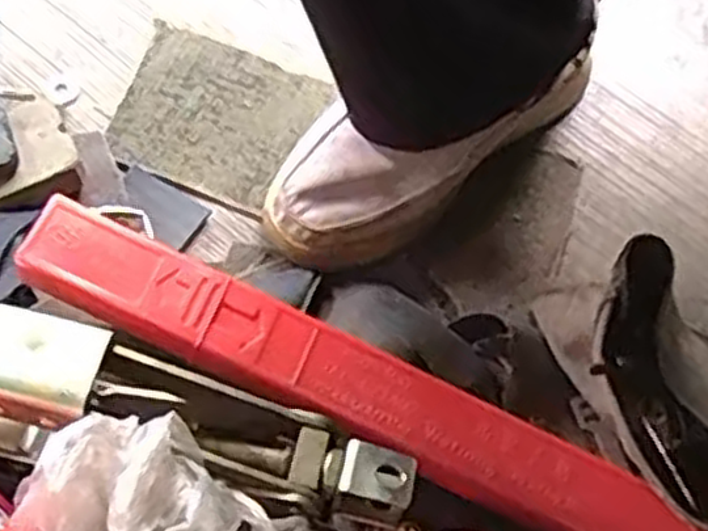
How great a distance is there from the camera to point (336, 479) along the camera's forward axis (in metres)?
0.432

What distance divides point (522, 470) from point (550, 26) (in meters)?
0.241

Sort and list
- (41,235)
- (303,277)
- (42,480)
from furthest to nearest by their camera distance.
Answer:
(303,277)
(41,235)
(42,480)

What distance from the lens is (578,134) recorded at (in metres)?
0.661

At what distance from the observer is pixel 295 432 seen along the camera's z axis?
441 millimetres

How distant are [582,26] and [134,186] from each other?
295mm

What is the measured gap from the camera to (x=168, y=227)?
609mm

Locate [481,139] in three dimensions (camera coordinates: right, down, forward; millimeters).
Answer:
(78, -77, 589)

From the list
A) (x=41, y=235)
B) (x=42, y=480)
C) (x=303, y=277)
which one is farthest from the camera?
(x=303, y=277)

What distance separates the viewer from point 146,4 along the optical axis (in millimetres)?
667

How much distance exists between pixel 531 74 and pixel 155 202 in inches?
9.83

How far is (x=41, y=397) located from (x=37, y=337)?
3.0 cm

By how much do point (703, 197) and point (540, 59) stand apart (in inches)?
7.09

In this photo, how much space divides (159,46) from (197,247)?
15.3 centimetres

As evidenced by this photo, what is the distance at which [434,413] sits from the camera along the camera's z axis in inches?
19.76

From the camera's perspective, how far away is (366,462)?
0.433m

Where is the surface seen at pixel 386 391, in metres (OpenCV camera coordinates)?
(0.016, 0.067, 0.501)

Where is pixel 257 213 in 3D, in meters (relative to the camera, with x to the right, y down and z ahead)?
(-0.065, -0.035, 0.625)

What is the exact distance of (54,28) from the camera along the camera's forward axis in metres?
0.652

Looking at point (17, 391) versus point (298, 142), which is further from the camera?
point (298, 142)

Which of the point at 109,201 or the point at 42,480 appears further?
the point at 109,201

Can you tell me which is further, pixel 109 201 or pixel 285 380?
pixel 109 201

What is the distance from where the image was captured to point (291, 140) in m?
0.642
